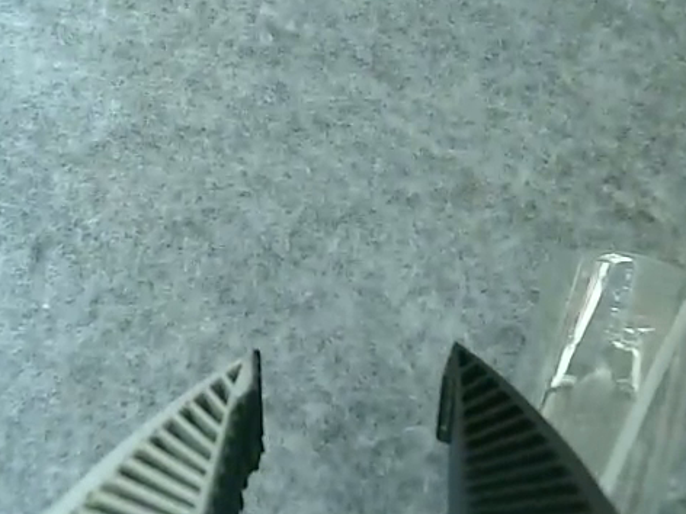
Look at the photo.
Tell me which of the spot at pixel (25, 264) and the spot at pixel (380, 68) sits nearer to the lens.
spot at pixel (25, 264)
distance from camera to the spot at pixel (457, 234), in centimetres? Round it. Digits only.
20
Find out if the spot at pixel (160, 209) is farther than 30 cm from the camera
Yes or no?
No.
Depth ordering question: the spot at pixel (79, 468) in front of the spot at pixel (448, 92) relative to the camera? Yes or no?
Yes.
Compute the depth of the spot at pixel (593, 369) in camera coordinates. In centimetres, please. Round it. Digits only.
18
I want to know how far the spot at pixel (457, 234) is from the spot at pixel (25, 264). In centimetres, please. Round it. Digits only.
13
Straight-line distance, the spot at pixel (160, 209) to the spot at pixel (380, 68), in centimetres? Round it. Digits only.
9
